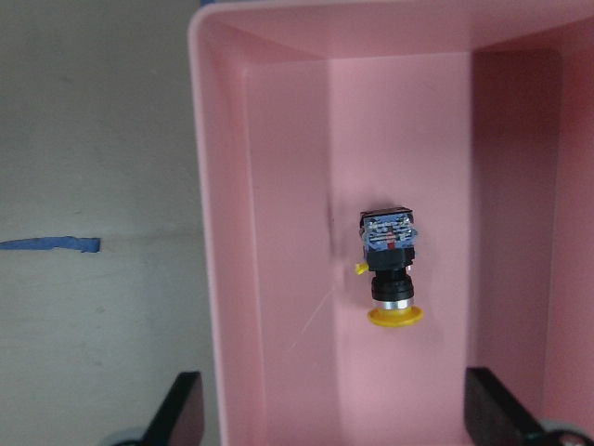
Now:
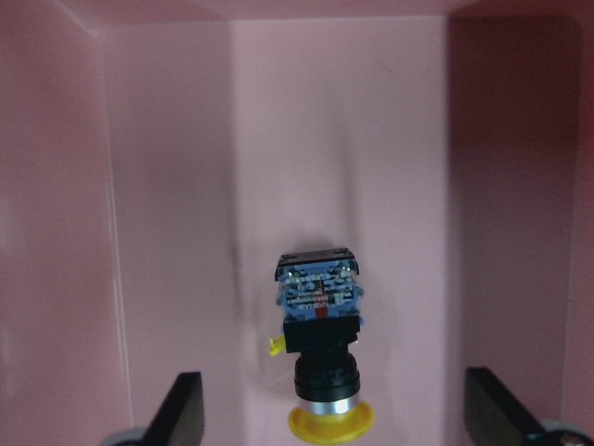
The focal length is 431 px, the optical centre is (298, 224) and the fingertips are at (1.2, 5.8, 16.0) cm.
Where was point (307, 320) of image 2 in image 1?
[382, 250]
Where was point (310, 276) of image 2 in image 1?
[384, 223]
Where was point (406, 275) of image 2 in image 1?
[443, 224]
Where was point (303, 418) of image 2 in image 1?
[377, 314]
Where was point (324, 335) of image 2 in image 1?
[392, 260]
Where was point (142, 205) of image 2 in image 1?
[269, 182]
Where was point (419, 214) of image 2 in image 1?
[452, 184]
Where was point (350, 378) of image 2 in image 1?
[408, 287]
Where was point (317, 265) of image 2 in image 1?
[388, 216]
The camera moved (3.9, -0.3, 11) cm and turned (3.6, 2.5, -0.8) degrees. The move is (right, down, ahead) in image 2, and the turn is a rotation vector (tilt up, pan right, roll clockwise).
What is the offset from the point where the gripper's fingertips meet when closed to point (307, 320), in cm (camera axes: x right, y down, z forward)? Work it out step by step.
Same point in image 1: (382, 250)
Lens distortion: small
Corrected for the turn = (382, 250) rotated by (-3.6, -2.5, 0.8) degrees = (363, 278)
Disparity in x = 363 - 307 = 56 px
Pixels from centre = 363 - 298 = 65 px
Depth = (focal length * move right - pixels from centre * move ahead) / disparity = (431 * 3.9 - 65 * 11) / 56 = (1680.9 - 715) / 56 = 965.9 / 56 = 17.2 cm
Right of the camera = (x - centre x) * depth / focal length = (307 - 298) * 17.2 / 431 = 0.4 cm
Down from the camera = (y - centre y) * depth / focal length = (320 - 224) * 17.2 / 431 = 3.8 cm
From the fingertips = (right, down, depth) - fingertips = (0.4, 3.8, 17.2) - (1.2, 5.8, 16.0) = (-0.8, -2.0, 1.2) cm
Between the fingers? no
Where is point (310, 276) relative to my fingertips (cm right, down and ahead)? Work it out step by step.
Same point in image 1: (384, 223)
Lens distortion: small
Corrected for the turn = (384, 223) rotated by (-3.6, -2.5, 0.8) degrees = (365, 251)
Disparity in x = 365 - 310 = 55 px
Pixels from centre = 365 - 298 = 67 px
Depth = (focal length * move right - pixels from centre * move ahead) / disparity = (431 * 3.9 - 67 * 11) / 55 = (1680.9 - 737) / 55 = 943.9 / 55 = 17.2 cm
Right of the camera = (x - centre x) * depth / focal length = (310 - 298) * 17.2 / 431 = 0.5 cm
Down from the camera = (y - centre y) * depth / focal length = (276 - 224) * 17.2 / 431 = 2.1 cm
From the fingertips = (right, down, depth) - fingertips = (0.5, 2.1, 17.2) - (1.2, 5.8, 16.0) = (-0.7, -3.7, 1.2) cm
Between the fingers? no
